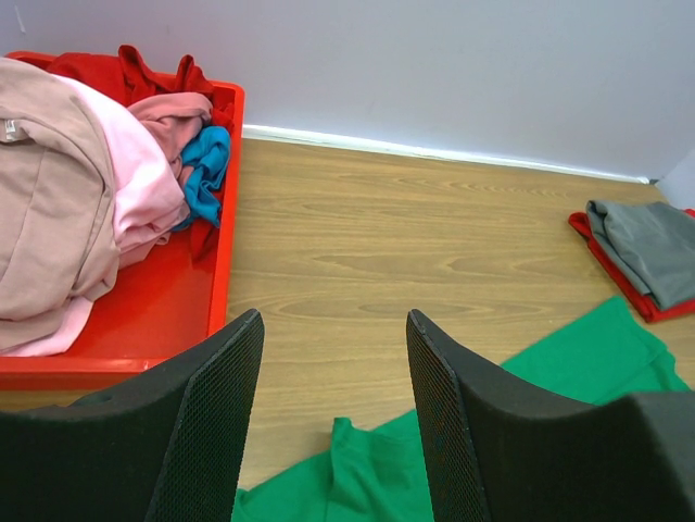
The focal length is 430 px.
(1) For this image, is point [136, 458] less than 100 mm away from the camera?
Solution: Yes
(2) Find the distance between point [244, 426] and the camera. Roughly is fine.
Solution: Around 125 mm
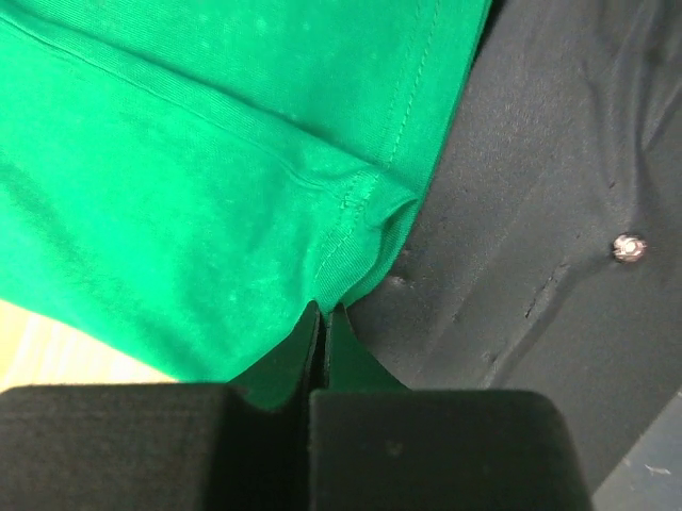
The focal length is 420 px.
(3) For this image, is point [201, 138] less than 300 mm away from the camera?
Solution: Yes
(4) Find the distance between point [614, 413] and the camera. Roughly is fine.
Solution: Around 154 mm
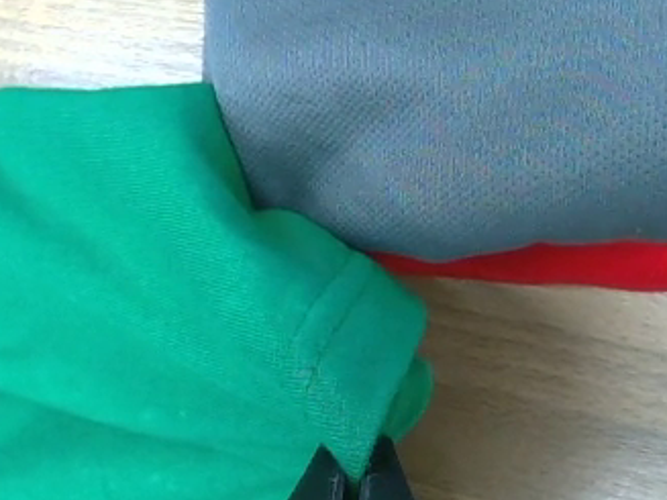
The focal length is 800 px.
(5) For this image, is point [392, 486] less than 200 mm away from the camera?
Solution: Yes
(6) Find the distance between point [406, 3] and the camera. Roughly is fine.
Solution: Around 162 mm
